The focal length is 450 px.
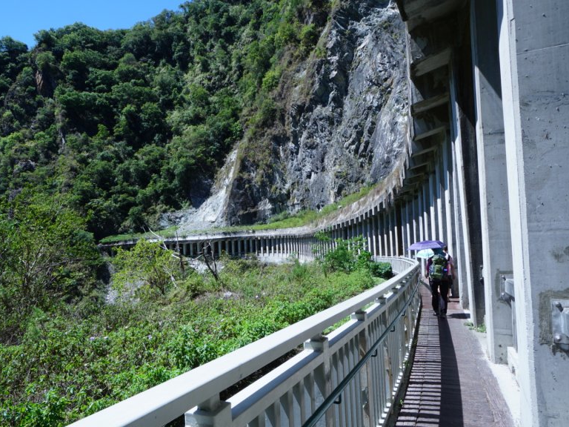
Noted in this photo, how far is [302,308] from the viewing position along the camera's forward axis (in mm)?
8919

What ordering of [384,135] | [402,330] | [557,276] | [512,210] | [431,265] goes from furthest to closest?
[384,135], [431,265], [402,330], [512,210], [557,276]

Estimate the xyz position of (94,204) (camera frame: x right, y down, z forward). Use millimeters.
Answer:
(-28092, -1261, 64516)

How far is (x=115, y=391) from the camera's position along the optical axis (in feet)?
19.0

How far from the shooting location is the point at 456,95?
784 centimetres

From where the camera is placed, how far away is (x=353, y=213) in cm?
2558

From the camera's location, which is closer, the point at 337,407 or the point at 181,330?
the point at 337,407

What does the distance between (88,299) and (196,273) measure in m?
6.62

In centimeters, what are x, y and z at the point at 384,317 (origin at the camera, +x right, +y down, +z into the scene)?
(101, 105, 455)

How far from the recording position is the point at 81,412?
5.45 meters

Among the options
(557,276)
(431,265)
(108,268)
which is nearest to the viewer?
(557,276)

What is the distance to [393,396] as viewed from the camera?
443cm

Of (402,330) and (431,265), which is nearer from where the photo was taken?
(402,330)

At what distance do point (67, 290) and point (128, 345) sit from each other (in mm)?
12974

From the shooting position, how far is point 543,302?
316cm

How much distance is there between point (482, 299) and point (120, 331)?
7478mm

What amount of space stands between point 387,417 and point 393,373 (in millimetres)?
707

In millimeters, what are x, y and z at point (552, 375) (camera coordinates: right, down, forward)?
(1824, 1105, 3134)

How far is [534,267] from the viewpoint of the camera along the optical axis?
10.4 feet

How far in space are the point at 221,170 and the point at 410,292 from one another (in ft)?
197

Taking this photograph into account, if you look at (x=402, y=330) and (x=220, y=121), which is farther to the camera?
(x=220, y=121)

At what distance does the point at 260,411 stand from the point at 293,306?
7619mm

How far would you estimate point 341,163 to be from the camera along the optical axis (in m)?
42.9
